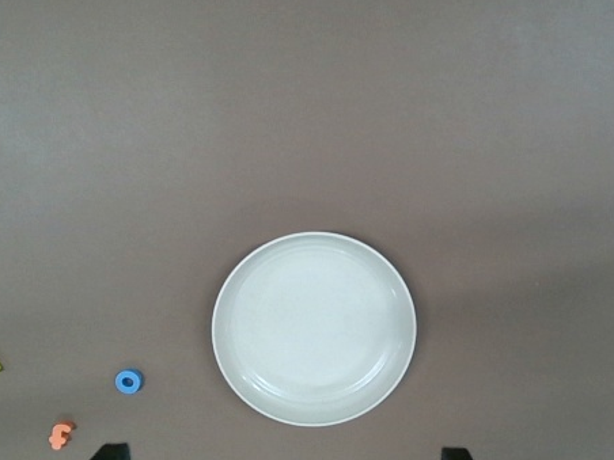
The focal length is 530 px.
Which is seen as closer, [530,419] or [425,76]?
[425,76]

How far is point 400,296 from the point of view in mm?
509

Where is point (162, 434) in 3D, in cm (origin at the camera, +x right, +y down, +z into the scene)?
(-15.3, 21.7, 54.5)

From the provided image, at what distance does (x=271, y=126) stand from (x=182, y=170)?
3.66 inches

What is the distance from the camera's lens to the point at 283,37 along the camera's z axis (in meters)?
0.49

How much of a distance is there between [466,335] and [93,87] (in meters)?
0.43

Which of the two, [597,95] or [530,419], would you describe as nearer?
[597,95]

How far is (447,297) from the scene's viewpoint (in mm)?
524

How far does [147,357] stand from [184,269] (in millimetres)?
101

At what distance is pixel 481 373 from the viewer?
53.6 centimetres

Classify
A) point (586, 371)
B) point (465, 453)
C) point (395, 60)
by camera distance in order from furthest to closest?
point (586, 371)
point (395, 60)
point (465, 453)

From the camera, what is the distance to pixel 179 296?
52.3 centimetres

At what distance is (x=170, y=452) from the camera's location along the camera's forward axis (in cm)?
54.8

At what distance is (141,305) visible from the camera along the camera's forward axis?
20.66 inches

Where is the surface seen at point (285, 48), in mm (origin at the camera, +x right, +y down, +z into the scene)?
(-19, -165, 491)

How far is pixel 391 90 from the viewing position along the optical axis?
0.50m

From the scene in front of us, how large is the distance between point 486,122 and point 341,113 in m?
0.14

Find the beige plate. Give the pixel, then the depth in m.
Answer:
[313, 329], 0.525 m
